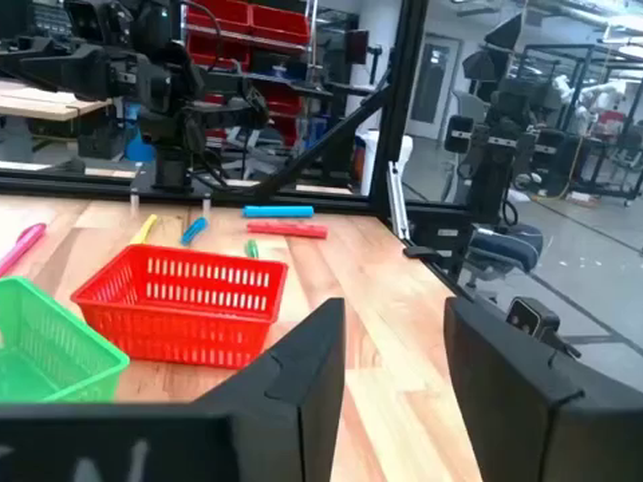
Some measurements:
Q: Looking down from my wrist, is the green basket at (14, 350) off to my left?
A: yes
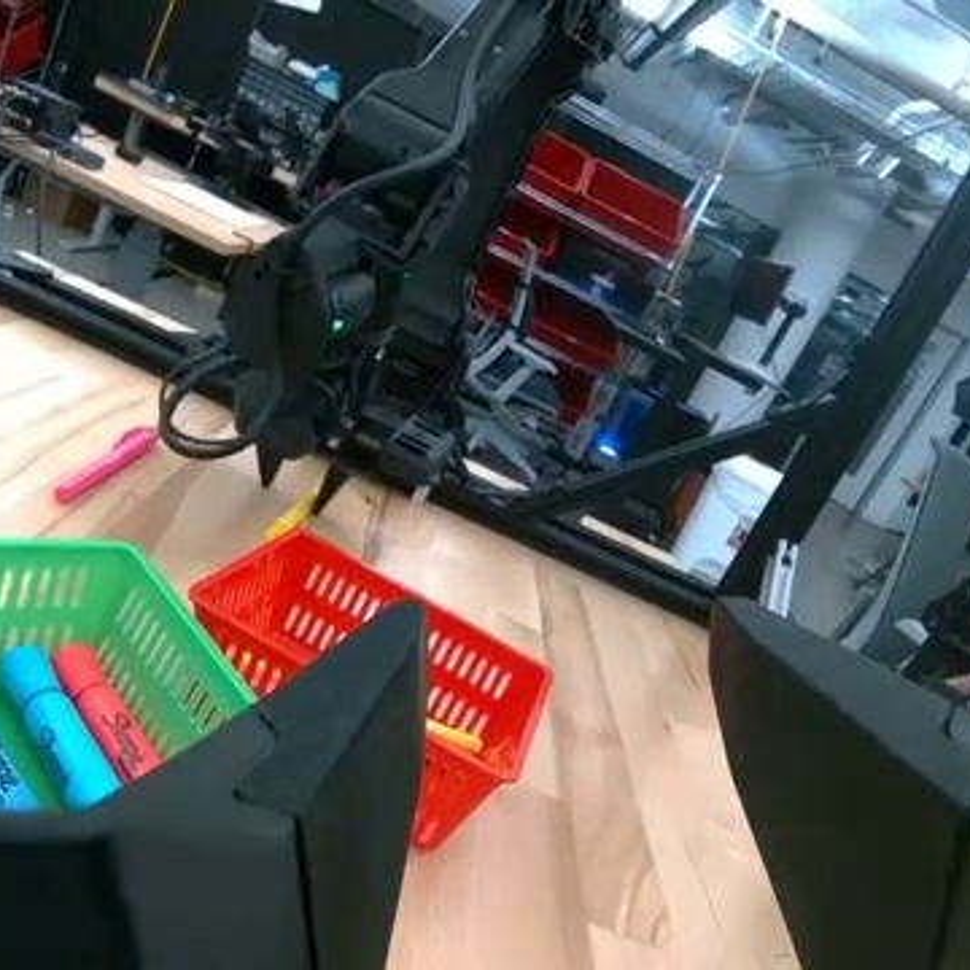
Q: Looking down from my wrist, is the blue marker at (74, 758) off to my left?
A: yes
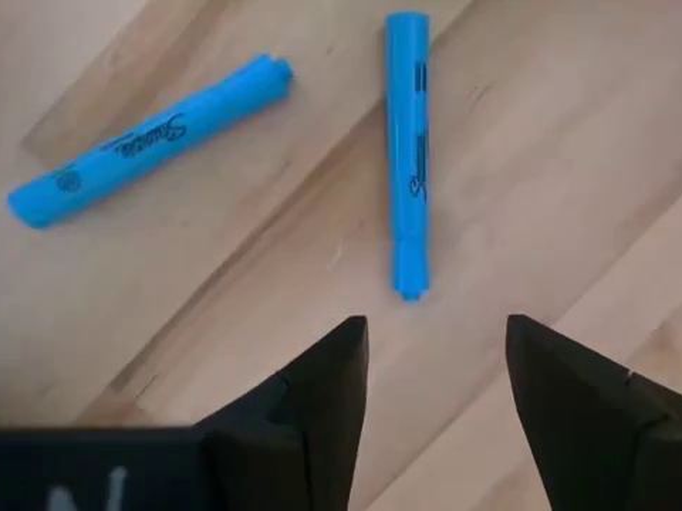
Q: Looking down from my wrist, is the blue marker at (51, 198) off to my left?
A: yes
